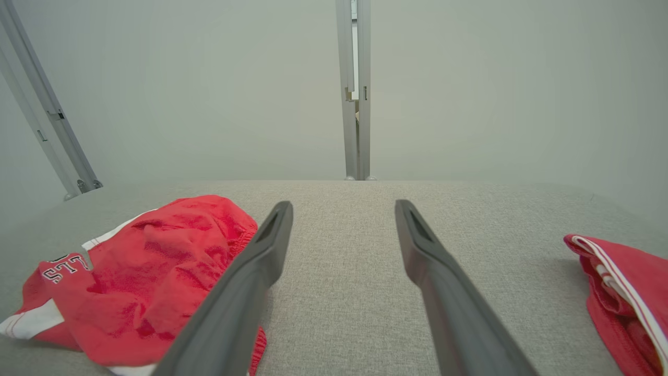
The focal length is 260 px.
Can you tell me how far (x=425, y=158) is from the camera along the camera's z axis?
2.394 feet

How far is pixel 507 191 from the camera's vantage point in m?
0.414

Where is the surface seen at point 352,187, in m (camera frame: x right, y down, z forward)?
(0.032, -0.002, 0.465)

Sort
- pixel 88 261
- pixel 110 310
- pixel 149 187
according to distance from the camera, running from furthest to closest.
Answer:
1. pixel 149 187
2. pixel 88 261
3. pixel 110 310

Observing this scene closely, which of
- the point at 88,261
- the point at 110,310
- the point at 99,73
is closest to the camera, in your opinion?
the point at 110,310

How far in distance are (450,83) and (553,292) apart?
0.537 meters

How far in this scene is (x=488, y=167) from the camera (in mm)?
708

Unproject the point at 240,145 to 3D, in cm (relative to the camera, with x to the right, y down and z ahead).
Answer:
(-29.3, -13.5, 80.7)

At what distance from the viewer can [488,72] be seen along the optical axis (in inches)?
23.79

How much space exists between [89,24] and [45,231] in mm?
666

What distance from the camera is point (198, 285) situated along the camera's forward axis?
0.207 m

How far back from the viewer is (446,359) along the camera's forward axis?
0.198 ft

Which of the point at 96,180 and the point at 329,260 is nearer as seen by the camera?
the point at 329,260

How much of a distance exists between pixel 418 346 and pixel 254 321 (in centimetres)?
18.5

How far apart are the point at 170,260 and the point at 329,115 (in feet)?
1.867

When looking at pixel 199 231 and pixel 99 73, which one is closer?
pixel 199 231

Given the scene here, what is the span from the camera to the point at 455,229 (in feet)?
1.073

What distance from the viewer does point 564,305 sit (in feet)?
0.738

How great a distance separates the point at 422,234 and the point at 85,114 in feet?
3.904

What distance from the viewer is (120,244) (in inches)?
10.67

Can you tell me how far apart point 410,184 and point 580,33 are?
51.9 centimetres

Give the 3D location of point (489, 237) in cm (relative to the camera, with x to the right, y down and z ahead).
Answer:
(18.7, 5.9, 31.1)

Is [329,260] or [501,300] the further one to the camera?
[329,260]
